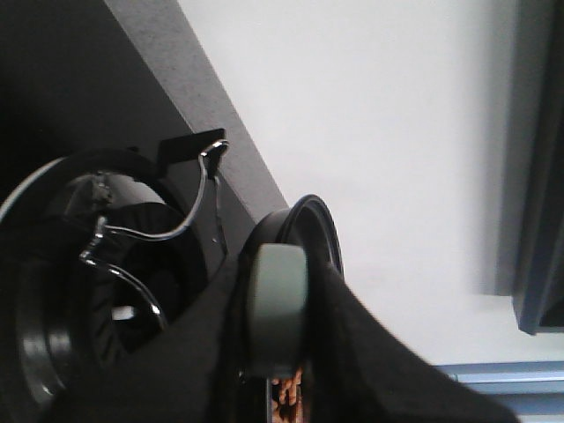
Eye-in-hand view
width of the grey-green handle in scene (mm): 14
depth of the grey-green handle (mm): 103
